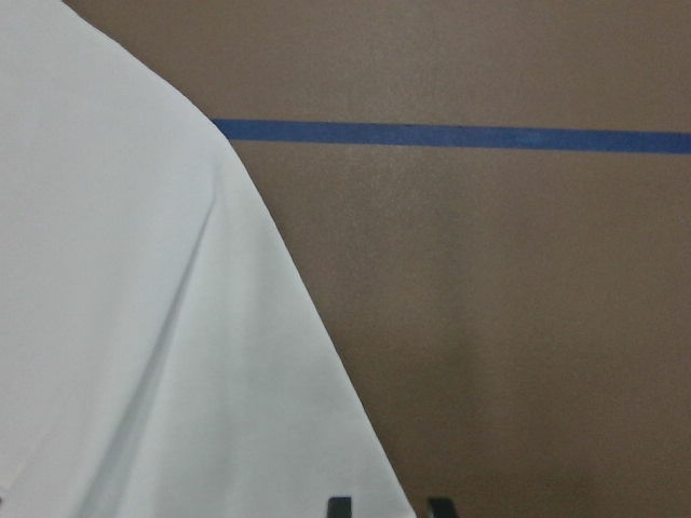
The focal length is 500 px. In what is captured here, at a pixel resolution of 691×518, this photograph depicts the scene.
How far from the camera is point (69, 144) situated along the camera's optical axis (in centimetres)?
20.7

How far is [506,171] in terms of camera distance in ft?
0.644

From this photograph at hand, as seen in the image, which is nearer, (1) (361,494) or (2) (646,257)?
(1) (361,494)

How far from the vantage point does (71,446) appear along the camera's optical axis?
16.4 centimetres

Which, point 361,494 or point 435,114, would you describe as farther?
point 435,114

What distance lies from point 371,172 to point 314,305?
5.9 cm

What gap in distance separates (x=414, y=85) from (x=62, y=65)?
15.6 centimetres

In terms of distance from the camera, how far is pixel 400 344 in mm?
174

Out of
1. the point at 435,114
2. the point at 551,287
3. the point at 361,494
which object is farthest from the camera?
the point at 435,114

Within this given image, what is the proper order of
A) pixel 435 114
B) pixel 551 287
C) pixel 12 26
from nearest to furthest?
pixel 551 287 < pixel 435 114 < pixel 12 26

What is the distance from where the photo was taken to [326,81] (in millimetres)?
214

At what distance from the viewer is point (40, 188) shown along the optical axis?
20.0cm

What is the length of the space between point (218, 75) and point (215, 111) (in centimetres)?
1.9

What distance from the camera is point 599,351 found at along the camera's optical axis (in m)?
0.171

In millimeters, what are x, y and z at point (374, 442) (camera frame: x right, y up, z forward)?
(9, -61, 163)

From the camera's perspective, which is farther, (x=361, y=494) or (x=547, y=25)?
(x=547, y=25)

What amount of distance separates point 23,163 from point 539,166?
0.684 ft

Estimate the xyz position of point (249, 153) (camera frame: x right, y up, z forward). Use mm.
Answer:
(-39, 42, 203)

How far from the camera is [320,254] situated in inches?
7.35

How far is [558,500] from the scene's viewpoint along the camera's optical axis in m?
0.156

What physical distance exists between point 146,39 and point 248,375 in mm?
160

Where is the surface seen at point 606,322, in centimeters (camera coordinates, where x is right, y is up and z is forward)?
(9.1, -2.3, 17.5)

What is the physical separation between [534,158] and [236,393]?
0.144 metres
